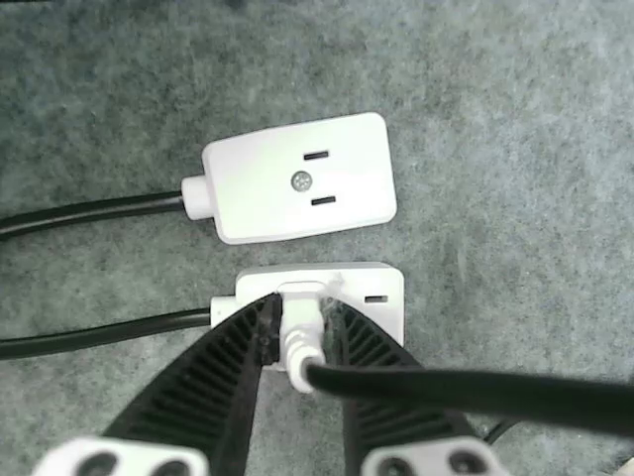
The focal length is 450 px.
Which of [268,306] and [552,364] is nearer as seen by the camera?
[268,306]

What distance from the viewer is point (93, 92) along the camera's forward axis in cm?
13.8

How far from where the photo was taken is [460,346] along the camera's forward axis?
0.538 feet

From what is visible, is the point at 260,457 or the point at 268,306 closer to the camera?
the point at 268,306

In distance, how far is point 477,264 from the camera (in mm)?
160

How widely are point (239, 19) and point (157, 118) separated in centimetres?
4.1

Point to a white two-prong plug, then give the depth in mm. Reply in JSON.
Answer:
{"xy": [297, 336], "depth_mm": 114}

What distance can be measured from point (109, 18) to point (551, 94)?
14.6 cm

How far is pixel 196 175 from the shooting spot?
0.14m

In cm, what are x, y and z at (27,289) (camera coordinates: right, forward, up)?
(-9.4, 14.1, -1.6)

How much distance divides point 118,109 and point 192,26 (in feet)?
0.11

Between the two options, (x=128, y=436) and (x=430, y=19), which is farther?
(x=430, y=19)

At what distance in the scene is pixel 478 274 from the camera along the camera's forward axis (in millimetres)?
161

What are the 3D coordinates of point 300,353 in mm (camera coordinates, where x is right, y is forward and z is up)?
(-6, 108, -28)

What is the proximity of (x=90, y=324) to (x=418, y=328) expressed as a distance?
11.1cm

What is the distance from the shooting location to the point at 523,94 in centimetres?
15.5

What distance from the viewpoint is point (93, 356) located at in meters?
0.15

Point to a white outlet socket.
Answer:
(372,294)

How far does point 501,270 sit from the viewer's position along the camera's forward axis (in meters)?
0.16
